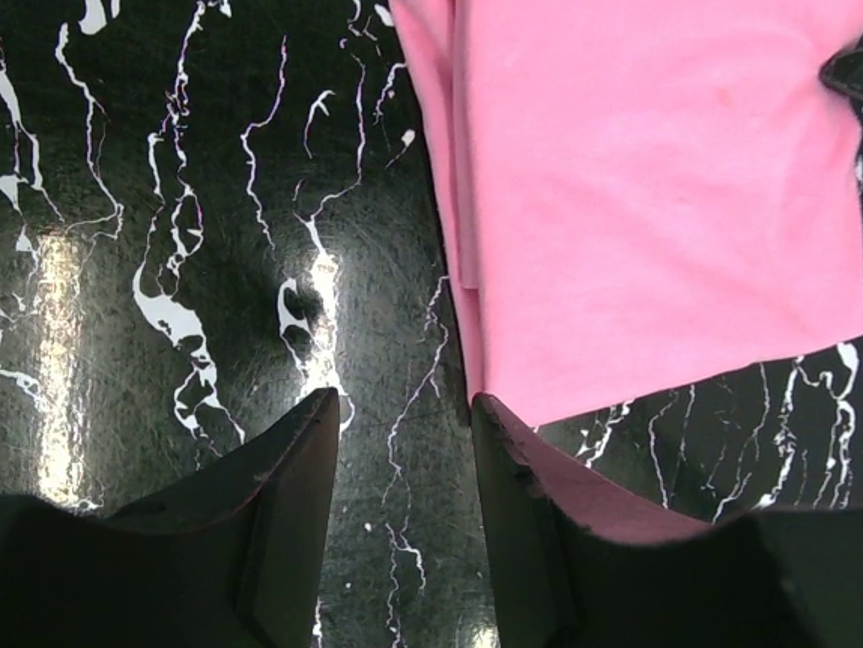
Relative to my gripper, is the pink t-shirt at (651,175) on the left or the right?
right

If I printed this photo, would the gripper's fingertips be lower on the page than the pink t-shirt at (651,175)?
yes

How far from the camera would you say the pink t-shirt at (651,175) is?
about 10.4 inches

